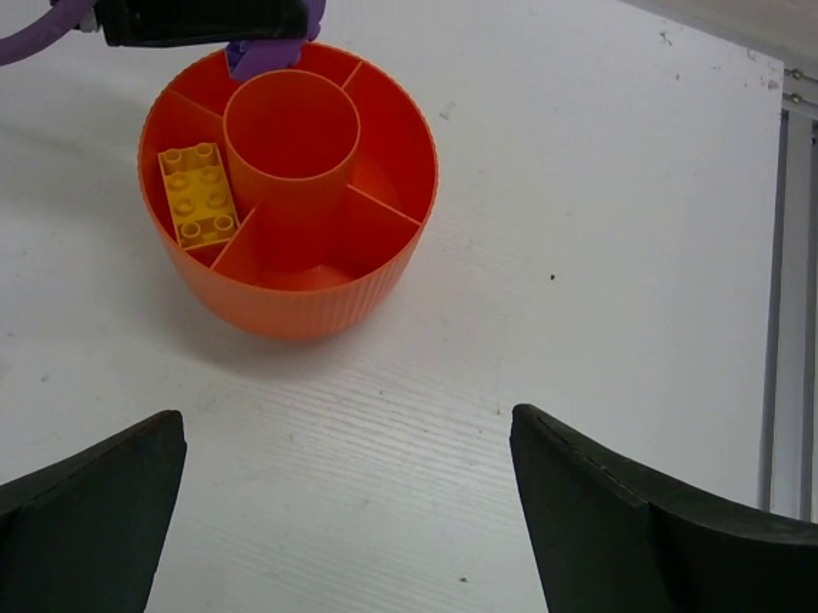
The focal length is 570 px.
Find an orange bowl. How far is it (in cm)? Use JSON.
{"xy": [327, 150], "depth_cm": 29.0}
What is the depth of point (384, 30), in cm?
43.3
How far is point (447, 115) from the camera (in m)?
0.416
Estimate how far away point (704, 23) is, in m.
0.489
